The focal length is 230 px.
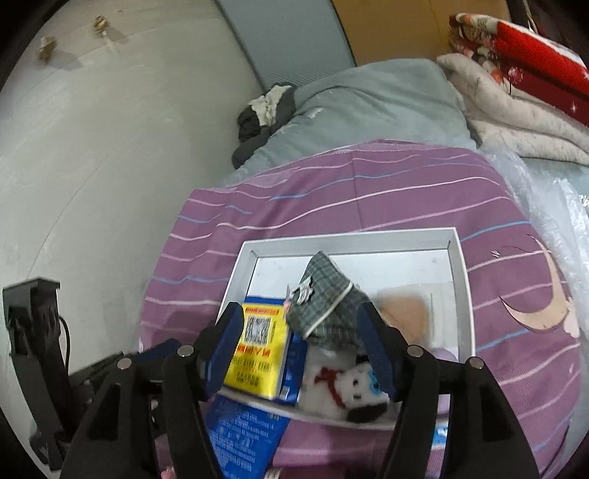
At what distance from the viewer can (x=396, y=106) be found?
1.555ft

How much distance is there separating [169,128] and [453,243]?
0.659 m

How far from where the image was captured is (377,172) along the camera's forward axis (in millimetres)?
299

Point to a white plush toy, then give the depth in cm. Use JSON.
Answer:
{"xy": [346, 387], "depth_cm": 15.8}

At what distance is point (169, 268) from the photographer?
1.084 ft

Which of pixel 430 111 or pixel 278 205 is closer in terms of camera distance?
pixel 278 205

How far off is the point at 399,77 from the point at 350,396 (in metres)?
0.780

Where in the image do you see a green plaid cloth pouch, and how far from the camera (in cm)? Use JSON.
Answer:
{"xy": [325, 306], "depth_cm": 19.6}

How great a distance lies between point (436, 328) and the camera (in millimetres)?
187

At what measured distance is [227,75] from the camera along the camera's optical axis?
649 millimetres

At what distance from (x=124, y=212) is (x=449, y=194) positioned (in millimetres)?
594

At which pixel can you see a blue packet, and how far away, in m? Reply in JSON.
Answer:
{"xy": [243, 431], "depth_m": 0.165}

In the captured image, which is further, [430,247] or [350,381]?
[430,247]

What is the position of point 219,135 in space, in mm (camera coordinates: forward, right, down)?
(656, -267, -373)

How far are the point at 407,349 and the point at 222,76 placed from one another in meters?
0.929

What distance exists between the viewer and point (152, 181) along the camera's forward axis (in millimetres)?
446

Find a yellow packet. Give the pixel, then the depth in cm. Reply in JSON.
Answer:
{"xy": [259, 350], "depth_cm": 21.6}

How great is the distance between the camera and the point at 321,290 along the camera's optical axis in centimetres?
20.8

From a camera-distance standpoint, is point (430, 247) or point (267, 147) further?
point (267, 147)

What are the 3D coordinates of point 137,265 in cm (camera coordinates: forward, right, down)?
(41.5, -36.7, 4.2)

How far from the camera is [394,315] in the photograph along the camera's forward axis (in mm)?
205

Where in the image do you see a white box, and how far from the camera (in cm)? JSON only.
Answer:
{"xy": [353, 241], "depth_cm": 25.5}
